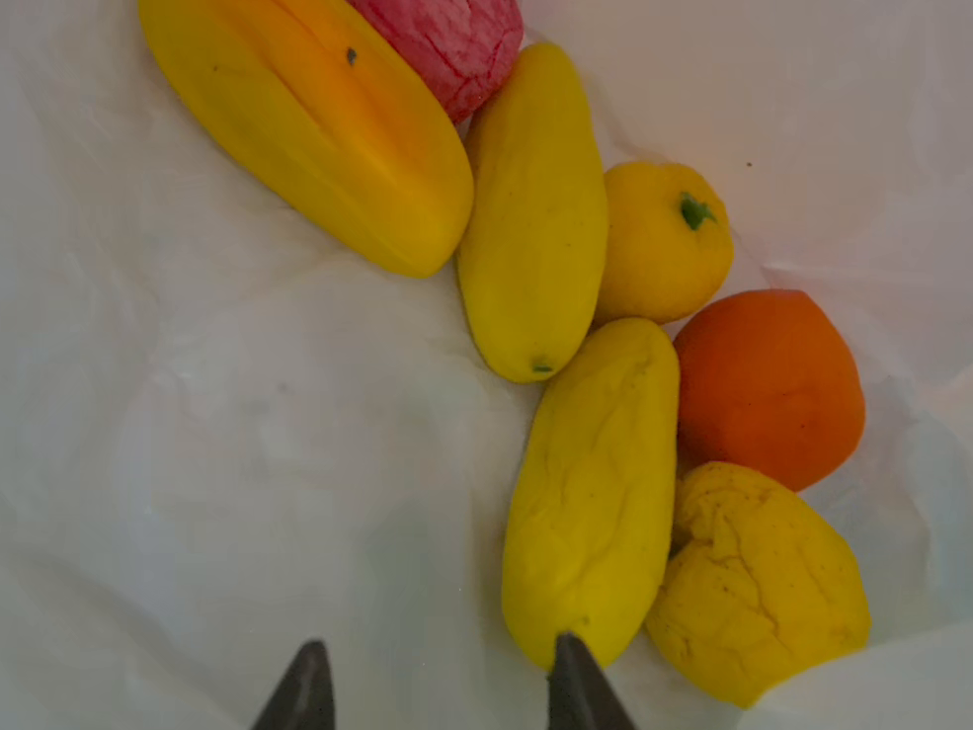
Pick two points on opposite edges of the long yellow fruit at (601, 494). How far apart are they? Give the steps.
True size ≈ 4.8 cm
Opposite edges: (516, 485), (673, 503)
Apparent size = √((673 − 516)² + (503 − 485)²) = 158 px
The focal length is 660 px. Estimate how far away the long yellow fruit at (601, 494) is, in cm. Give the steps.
Depth = focal length × true size ÷ apparent size = 660 × 4.8 ÷ 158 = 20.1 cm
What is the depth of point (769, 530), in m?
0.20
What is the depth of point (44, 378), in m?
0.17
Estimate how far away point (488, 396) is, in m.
0.24
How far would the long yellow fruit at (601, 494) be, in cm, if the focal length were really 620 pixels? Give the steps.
Depth = focal length × true size ÷ apparent size = 620 × 4.8 ÷ 158 = 18.8 cm
